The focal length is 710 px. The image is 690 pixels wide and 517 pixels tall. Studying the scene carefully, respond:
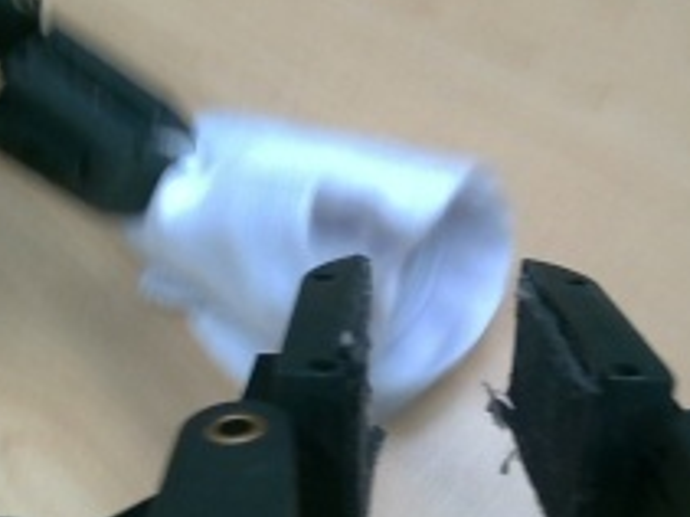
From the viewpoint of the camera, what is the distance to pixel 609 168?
0.253 m

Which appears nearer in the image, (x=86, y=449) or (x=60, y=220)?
(x=86, y=449)

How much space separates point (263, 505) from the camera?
60mm

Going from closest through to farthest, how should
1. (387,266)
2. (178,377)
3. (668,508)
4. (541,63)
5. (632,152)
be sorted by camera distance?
1. (668,508)
2. (387,266)
3. (178,377)
4. (632,152)
5. (541,63)

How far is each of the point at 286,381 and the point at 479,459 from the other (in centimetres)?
11.7

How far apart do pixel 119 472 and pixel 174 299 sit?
49mm

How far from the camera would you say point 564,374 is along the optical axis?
0.265 ft

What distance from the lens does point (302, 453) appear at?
0.077m

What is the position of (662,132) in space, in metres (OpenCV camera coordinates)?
(0.122, -0.048, 0.268)

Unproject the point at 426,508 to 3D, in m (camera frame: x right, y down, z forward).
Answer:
(0.020, 0.061, 0.170)

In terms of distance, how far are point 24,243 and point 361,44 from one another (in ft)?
0.494

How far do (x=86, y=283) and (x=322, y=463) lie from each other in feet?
0.495

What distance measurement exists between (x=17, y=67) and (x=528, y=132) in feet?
0.573

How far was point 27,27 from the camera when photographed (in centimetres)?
16.5

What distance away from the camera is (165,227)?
0.536 feet

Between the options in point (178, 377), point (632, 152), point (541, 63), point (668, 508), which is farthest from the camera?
point (541, 63)

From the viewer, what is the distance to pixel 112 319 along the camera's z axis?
0.661 feet

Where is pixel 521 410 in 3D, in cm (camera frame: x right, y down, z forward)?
(2.5, 2.2, 9.9)

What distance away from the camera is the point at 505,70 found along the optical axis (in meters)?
0.286

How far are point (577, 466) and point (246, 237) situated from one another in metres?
0.099

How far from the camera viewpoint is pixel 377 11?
0.307 metres

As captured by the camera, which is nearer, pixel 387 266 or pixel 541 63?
pixel 387 266
